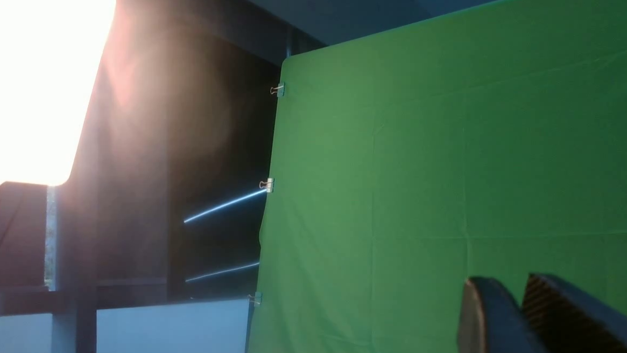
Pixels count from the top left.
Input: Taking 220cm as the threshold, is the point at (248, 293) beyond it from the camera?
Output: no
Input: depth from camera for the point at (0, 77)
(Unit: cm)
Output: 86.7cm
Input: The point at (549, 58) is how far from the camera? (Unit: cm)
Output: 76.9cm
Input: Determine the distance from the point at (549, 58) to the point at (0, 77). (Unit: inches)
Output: 36.2in
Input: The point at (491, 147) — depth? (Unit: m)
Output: 0.800m
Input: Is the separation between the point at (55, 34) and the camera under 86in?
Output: yes
